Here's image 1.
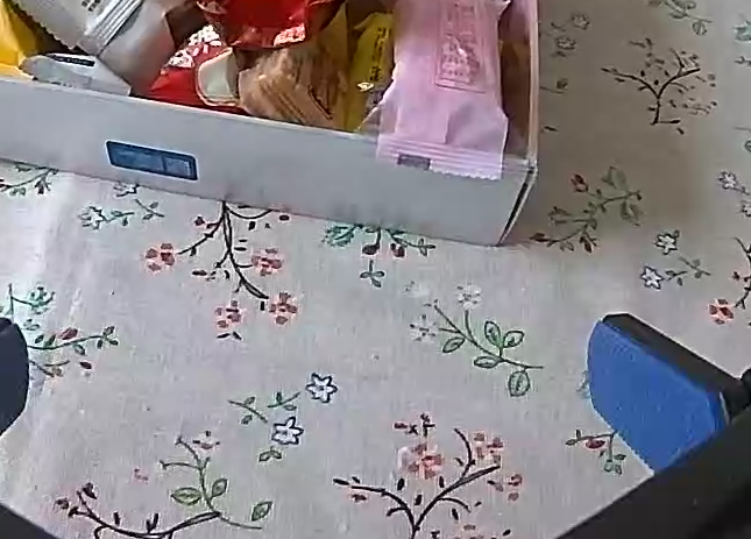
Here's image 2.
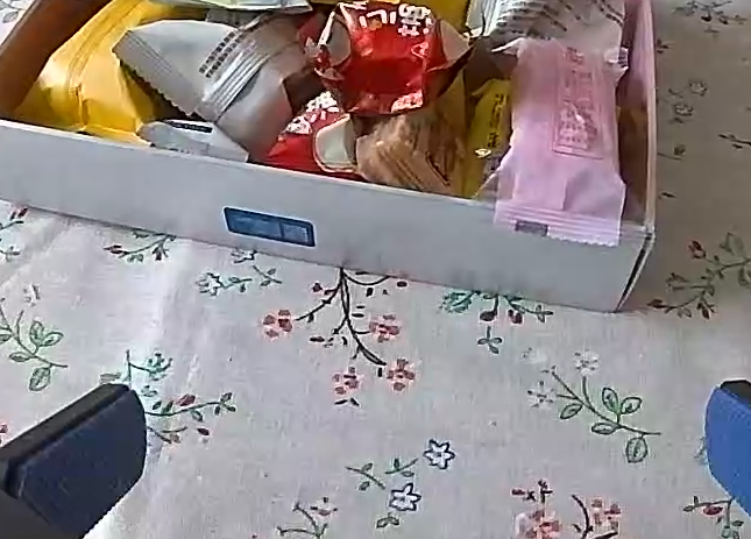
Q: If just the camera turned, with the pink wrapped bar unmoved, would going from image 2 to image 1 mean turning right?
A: yes
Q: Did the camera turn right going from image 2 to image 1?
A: yes
